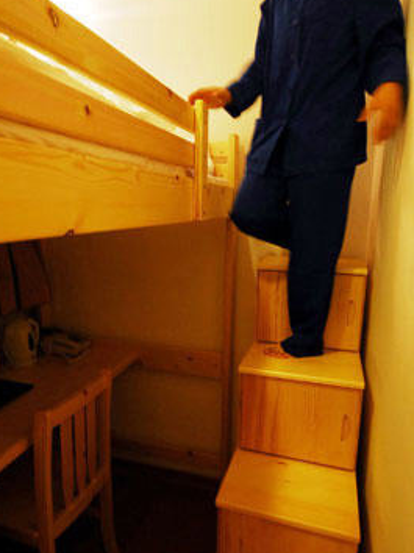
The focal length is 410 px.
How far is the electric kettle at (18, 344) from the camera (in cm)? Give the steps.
Opposite edges: (20, 314), (20, 369)
Actual size ~ 26.0 cm
Apparent size = 369 - 314 = 55 px
Distance = focal length * actual size / apparent size = 410 * 26.0 / 55 = 193.8 cm
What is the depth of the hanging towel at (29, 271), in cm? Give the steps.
Opposite edges: (24, 242), (35, 309)
Actual size ~ 36.0 cm
Apparent size = sqrt((35 - 24)**2 + (309 - 242)**2) = 68 px
Distance = focal length * actual size / apparent size = 410 * 36.0 / 68 = 217.1 cm
